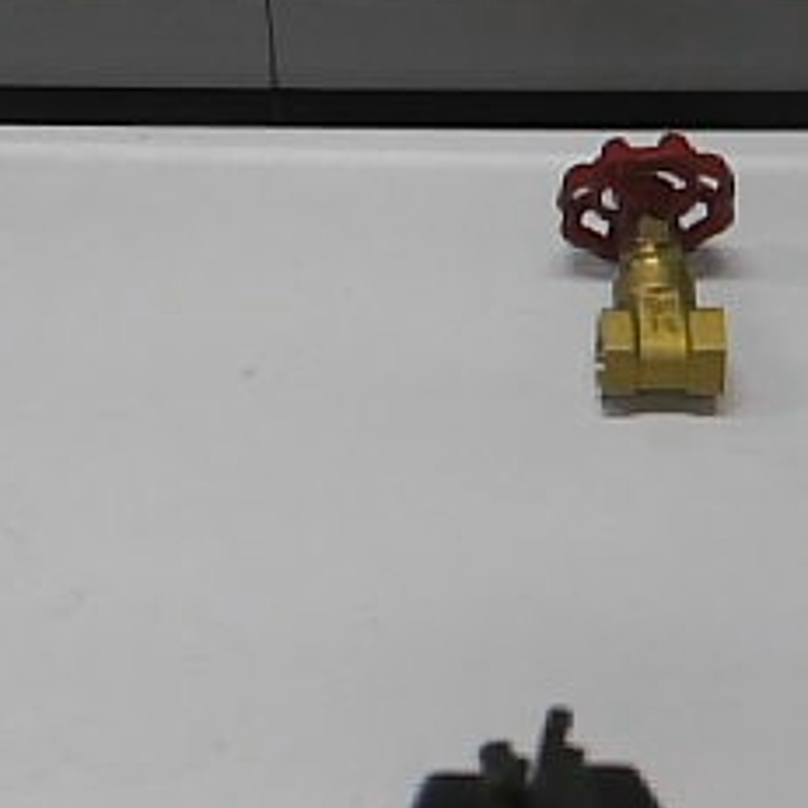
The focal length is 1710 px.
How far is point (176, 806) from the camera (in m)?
0.384
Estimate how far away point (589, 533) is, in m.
0.444
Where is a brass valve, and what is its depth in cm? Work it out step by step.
Pixel: (638, 208)
Endpoints: (647, 148), (647, 397)
Span in the image = 397 − 148 = 249 px
Physical span ≈ 7.3 cm
Depth = focal length × physical span ÷ span in the image = 1710 × 7.3 ÷ 249 = 50.1 cm
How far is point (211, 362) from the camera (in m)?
0.484
